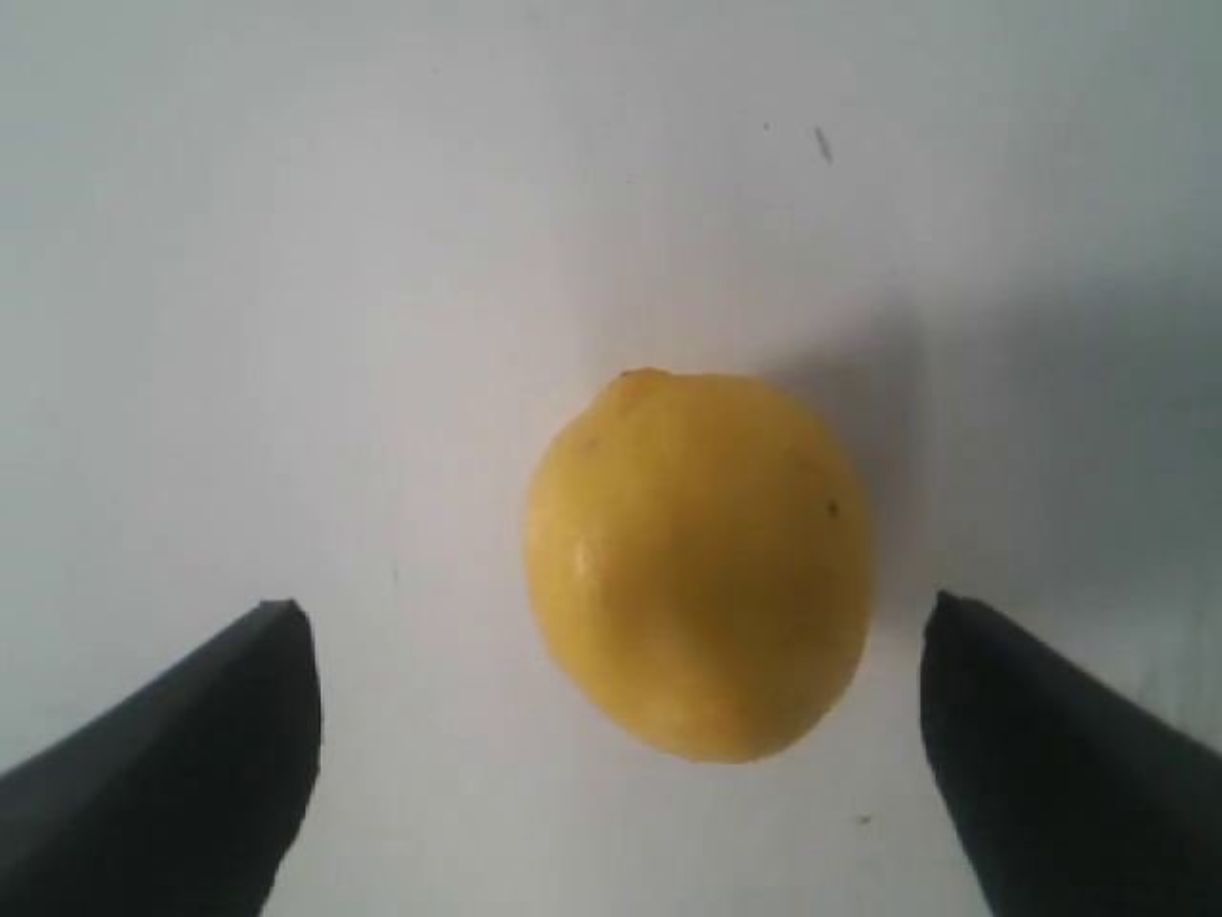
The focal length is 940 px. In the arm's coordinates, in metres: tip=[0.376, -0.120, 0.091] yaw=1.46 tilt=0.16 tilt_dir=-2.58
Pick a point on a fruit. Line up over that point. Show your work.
Fruit: pixel (701, 566)
Where the gripper would land: (631, 606)
Gap right in the picture ≈ 0.010 m
Gap up in the picture ≈ 0.007 m
Picture right, in the arm's axes = (cos(yaw), sin(yaw)) = (cos(1.46), sin(1.46)) = (0.111, 0.994)
Picture up, in the arm's axes = (-sin(yaw), cos(yaw)) = (-0.994, 0.111)
Move = gap right × picture right + gap up × picture up = 0.010 × (0.111, 0.994) + 0.007 × (-0.994, 0.111) = (-0.006, 0.011) m
Goal = tip + move = (0.376, -0.120) + (-0.006, 0.011) = (0.370, -0.109) m
Length of the move = √((-0.006)² + 0.011²) = 0.013 m
Lined up before the move (within 0.02 m)? 0.013 < 0.02, so yes
